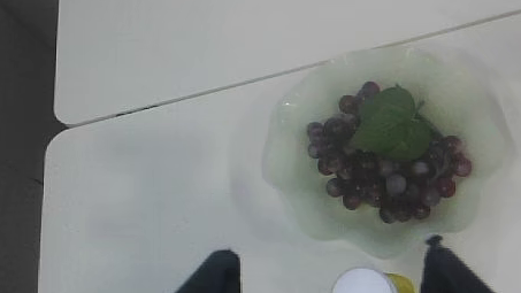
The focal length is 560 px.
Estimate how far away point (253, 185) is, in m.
0.61
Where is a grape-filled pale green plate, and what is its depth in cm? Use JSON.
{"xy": [460, 107], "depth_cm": 55.9}
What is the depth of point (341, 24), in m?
0.68
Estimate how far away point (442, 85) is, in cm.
56.9
